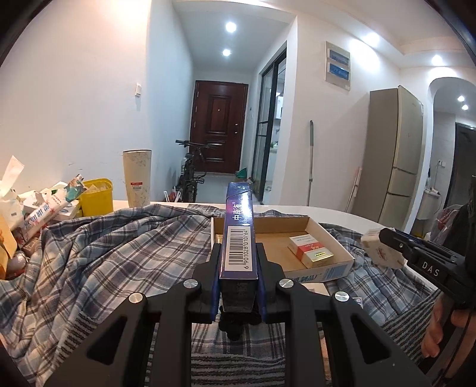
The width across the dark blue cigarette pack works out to 0.018 m.
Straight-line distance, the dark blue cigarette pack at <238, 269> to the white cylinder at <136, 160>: 0.427 m.
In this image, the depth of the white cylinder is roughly 0.401 m.
